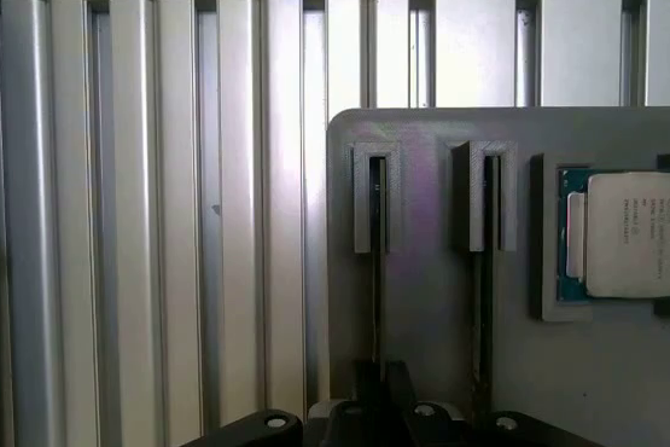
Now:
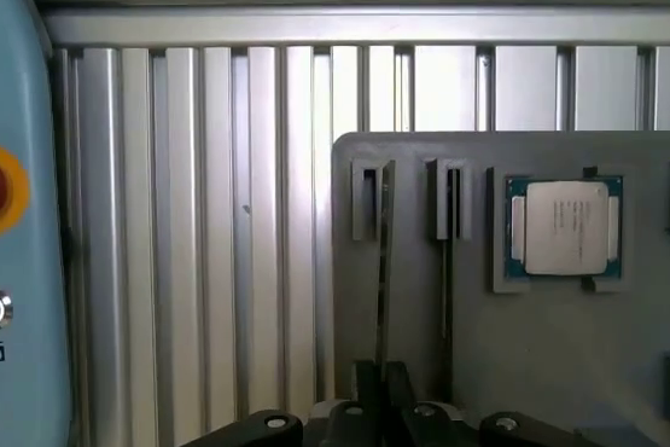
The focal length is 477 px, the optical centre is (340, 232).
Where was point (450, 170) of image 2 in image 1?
[488, 157]
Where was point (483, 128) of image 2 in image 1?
[525, 105]
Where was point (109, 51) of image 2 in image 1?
[34, 2]
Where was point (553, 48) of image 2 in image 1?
[617, 0]
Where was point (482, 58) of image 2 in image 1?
[521, 14]
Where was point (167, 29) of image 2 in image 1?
out of view
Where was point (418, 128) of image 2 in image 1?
[440, 105]
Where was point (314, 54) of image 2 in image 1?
[304, 8]
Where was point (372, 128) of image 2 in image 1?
[379, 105]
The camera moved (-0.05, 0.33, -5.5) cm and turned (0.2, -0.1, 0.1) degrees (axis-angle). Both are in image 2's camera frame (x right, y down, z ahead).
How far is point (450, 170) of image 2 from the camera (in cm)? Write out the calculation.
In image 1: (488, 157)
Lens distortion: small
Corrected for the turn = (488, 157) rotated by (-0.2, 0.1, -0.1) degrees = (489, 158)
Parallax in x = 489 − 450 = 39 px
Pixels from centre = 489 − 340 = 149 px
Depth = (focal length × move right − pixels from centre × move ahead) / parallax = (477 × (-0.05) − 149 × (-5.5)) / 39 = (-23.85 − (-819.5)) / 39 = 795.65 / 39 = 20.4 cm
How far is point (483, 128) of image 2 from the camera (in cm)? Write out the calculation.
In image 1: (525, 105)
Lens distortion: small
Corrected for the turn = (525, 105) rotated by (-0.2, 0.1, -0.1) degrees = (526, 106)
Parallax in x = 526 − 483 = 43 px
Pixels from centre = 526 − 340 = 186 px
Depth = (focal length × move right − pixels from centre × move ahead) / parallax = (477 × (-0.05) − 186 × (-5.5)) / 43 = (-23.85 − (-1023)) / 43 = 999.15 / 43 = 23.2 cm
